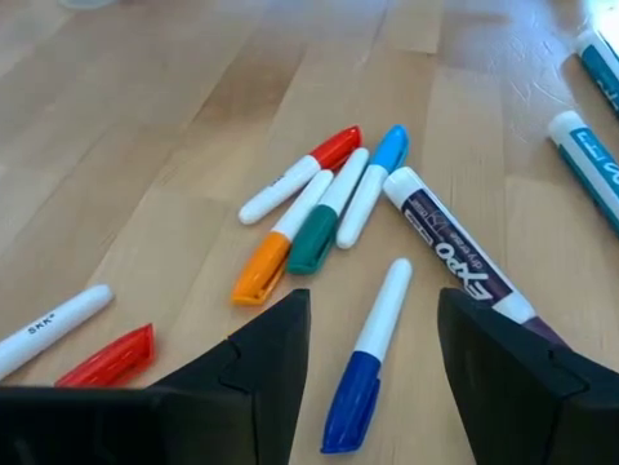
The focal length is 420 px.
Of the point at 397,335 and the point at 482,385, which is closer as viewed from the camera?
the point at 482,385

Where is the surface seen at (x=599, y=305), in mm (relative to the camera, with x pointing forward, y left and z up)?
(183, -132, -33)

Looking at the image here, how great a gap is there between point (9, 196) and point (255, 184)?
0.13m

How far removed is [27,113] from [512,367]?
30.5cm

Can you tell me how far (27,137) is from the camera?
25.2 centimetres

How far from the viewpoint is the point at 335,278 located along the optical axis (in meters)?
0.19

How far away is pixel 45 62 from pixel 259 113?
16.3 cm

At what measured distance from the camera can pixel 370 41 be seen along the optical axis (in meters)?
0.32

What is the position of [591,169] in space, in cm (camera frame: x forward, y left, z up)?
(21.5, -15.0, 3.3)

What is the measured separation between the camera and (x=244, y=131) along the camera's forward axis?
25.6 cm

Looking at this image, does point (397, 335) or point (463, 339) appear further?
point (397, 335)

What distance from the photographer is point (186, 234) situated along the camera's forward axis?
0.21 m

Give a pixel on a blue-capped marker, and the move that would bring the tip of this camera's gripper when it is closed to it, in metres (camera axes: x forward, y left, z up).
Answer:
(365, 341), offset (0.056, -0.007, -0.023)

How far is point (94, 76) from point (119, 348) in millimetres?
209

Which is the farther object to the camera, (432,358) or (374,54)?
(374,54)

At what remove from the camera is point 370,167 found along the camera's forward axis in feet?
0.73

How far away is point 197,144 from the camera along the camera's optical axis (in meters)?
0.25

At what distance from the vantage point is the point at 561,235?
8.15 inches
